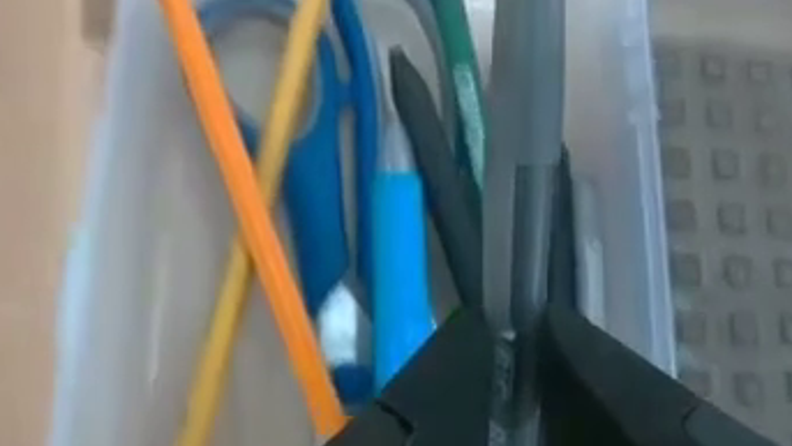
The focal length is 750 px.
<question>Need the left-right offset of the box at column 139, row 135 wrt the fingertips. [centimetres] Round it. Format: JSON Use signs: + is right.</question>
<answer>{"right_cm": -9}</answer>
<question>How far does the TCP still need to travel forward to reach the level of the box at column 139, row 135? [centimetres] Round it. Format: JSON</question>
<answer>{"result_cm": 10}</answer>
